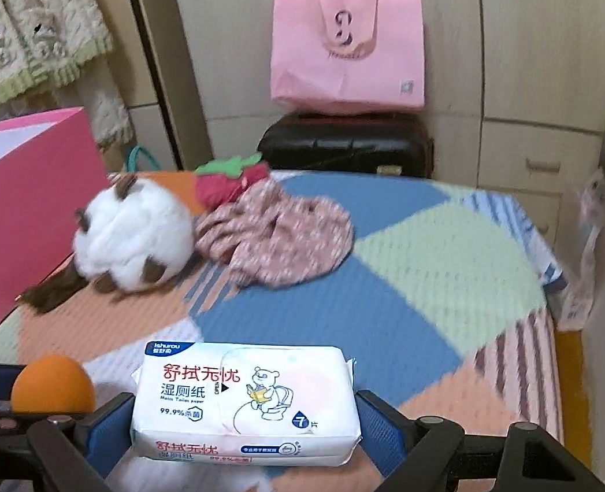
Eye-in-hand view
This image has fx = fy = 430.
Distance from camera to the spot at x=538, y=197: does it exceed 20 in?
yes

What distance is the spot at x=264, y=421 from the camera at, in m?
0.116

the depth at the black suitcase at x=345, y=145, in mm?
822

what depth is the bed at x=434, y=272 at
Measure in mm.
272

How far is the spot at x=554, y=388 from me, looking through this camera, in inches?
7.6

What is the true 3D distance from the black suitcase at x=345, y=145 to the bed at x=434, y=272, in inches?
23.2

